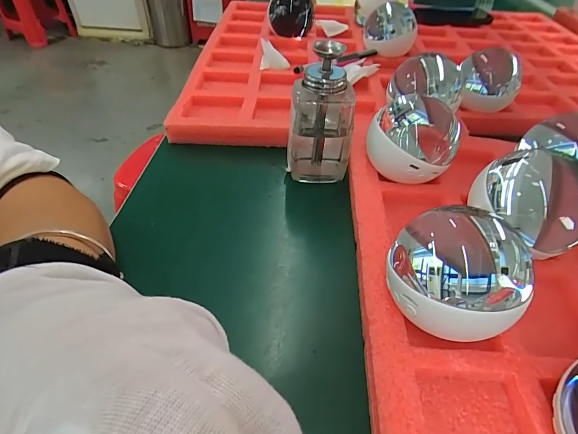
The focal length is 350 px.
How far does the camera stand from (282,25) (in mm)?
599

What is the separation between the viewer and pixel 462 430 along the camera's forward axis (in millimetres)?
186

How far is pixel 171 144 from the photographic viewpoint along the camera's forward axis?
0.397m

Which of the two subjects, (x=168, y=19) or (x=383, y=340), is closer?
(x=383, y=340)

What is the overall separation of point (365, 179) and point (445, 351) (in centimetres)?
16.2

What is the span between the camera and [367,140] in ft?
1.091

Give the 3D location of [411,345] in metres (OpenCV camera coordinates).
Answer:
(0.071, 0.075, 0.205)

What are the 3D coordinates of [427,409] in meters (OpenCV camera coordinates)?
(0.075, 0.105, 0.192)

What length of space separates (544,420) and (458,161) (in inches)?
9.10

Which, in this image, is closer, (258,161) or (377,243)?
(377,243)

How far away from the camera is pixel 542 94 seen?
489 millimetres

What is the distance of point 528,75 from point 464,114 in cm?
20.6

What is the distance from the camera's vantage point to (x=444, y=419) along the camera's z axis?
0.620 ft

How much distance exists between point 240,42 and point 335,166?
363 millimetres

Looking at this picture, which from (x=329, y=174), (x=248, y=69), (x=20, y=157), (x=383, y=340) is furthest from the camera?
(x=248, y=69)

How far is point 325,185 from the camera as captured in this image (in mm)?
358

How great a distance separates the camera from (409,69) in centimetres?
38.2

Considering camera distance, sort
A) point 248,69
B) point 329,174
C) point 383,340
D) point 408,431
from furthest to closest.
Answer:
point 248,69
point 329,174
point 383,340
point 408,431

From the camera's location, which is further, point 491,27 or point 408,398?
point 491,27

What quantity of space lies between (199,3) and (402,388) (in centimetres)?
278.5

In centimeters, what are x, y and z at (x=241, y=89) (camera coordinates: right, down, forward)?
(-6.2, -16.7, 46.1)

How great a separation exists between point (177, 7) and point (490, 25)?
2.334 metres

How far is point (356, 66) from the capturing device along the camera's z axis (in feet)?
1.674
